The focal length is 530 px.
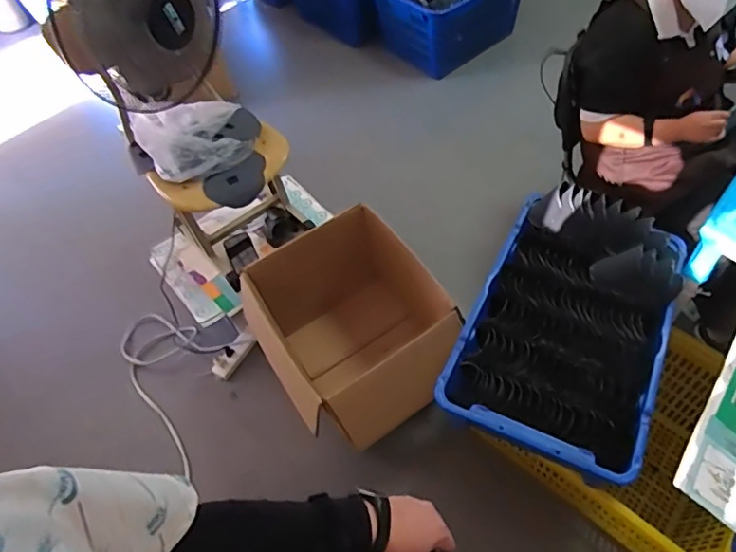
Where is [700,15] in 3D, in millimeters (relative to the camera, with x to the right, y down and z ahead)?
(796, -627, 1130)

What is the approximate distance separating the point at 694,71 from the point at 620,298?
0.670m

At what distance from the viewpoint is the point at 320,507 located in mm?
591

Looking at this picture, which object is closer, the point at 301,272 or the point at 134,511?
the point at 134,511

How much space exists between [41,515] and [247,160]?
129.7 cm

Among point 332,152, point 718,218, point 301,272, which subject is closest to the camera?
point 718,218

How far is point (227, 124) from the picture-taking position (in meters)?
1.529

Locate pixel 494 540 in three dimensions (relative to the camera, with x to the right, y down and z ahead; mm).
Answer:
(384, 786, 1561)

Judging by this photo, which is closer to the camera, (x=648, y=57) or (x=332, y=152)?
(x=648, y=57)

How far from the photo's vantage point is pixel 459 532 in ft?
5.245

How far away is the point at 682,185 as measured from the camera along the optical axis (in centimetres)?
133.1

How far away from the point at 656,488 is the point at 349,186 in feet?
5.175

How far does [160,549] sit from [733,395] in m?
0.664

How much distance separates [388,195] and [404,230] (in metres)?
0.167

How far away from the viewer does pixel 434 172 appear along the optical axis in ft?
7.211

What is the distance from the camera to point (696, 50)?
127.0cm

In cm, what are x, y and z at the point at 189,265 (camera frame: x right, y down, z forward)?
(-55.5, -3.9, 181.9)

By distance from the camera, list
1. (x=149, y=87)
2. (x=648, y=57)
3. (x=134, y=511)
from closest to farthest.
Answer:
1. (x=134, y=511)
2. (x=648, y=57)
3. (x=149, y=87)

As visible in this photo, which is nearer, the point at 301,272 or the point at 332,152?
the point at 301,272

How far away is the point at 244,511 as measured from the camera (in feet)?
1.859

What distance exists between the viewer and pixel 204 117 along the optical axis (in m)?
1.564

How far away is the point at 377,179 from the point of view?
2.252 m

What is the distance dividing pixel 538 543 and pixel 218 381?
1.116 meters
